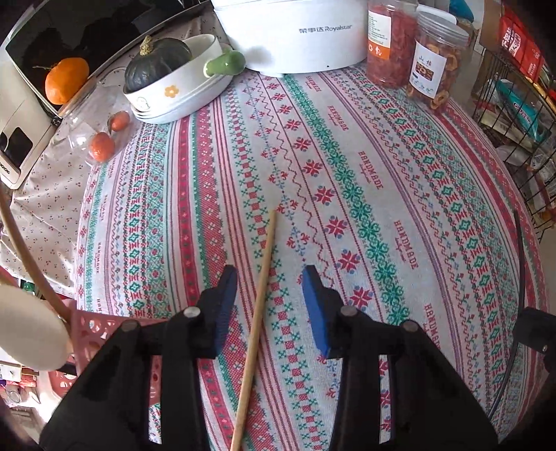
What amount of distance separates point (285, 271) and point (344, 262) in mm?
43

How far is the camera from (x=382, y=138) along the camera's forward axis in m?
0.175

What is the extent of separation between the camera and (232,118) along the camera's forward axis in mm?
226

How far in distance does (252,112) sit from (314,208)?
13.7cm

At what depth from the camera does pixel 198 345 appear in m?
0.067

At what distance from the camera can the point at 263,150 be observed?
198 millimetres

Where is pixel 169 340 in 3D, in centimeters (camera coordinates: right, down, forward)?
(-3.5, 4.4, 6.1)

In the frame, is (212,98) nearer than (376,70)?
No

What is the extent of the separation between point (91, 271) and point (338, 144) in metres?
0.311

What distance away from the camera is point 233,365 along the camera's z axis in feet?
0.422

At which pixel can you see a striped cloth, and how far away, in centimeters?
[348, 180], 16.7 centimeters

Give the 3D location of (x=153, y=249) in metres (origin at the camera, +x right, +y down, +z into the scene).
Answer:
(-0.110, 0.030, 0.182)

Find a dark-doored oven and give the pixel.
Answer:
[70,38]

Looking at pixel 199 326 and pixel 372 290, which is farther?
pixel 372 290

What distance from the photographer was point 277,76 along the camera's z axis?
0.806 feet

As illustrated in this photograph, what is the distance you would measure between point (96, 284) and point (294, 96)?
32.1 cm

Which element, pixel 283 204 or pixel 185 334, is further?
pixel 283 204

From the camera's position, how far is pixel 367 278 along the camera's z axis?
0.135 meters

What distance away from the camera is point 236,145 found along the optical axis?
0.207 m
